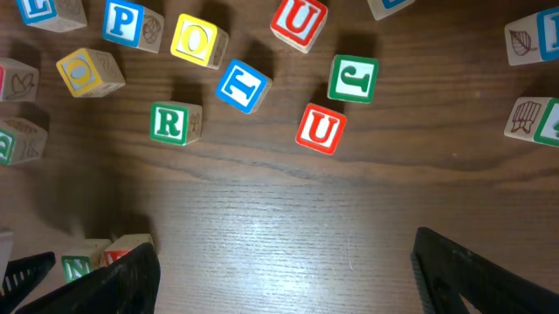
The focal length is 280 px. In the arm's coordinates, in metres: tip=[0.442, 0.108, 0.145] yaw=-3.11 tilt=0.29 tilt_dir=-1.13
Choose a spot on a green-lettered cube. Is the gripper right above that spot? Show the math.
Green-lettered cube: at (354, 71)
Where the gripper would land: (298, 167)
Gap right in the image ≈ 0.038 m
Gap up in the image ≈ 0.076 m
Image right, in the arm's axes = (cos(yaw), sin(yaw)) = (cos(-3.11), sin(-3.11)) = (-1.000, -0.032)
Image up, in the arm's axes = (-sin(yaw), cos(yaw)) = (0.032, -1.000)
Move = gap right × image right + gap up × image up = 0.038 × (-1.000, -0.032) + 0.076 × (0.032, -1.000) = (-0.036, -0.077) m
New position = tip + move = (0.442, 0.108) + (-0.036, -0.077) = (0.406, 0.031) m
Length of the move = √((-0.036)² + (-0.077)²) = 0.085 m
Lined up (within 0.02 m)? 0.085 ≥ 0.02, so no
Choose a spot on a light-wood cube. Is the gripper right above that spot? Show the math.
Light-wood cube: at (18, 74)
Where the gripper would land: (298, 167)
Gap right in the image ≈ -0.238 m
Gap up in the image ≈ 0.078 m
Image right, in the arm's axes = (cos(yaw), sin(yaw)) = (cos(-3.11), sin(-3.11)) = (-1.000, -0.032)
Image up, in the arm's axes = (-sin(yaw), cos(yaw)) = (0.032, -1.000)
Move = gap right × image right + gap up × image up = -0.238 × (-1.000, -0.032) + 0.078 × (0.032, -1.000) = (0.240, -0.070) m
New position = tip + move = (0.442, 0.108) + (0.240, -0.070) = (0.682, 0.038) m
Length of the move = √(0.240² + (-0.070)²) = 0.250 m
Lined up (within 0.02 m)? 0.250 ≥ 0.02, so no
